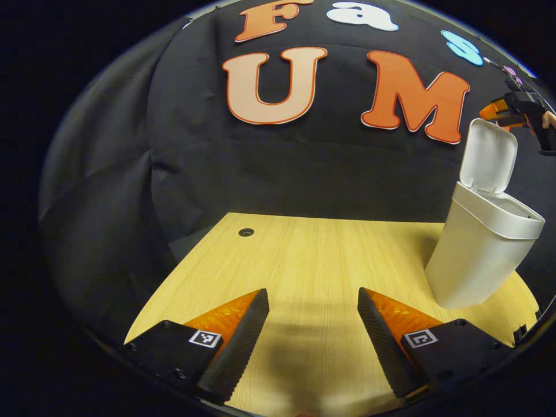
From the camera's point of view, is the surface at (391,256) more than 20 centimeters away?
Yes
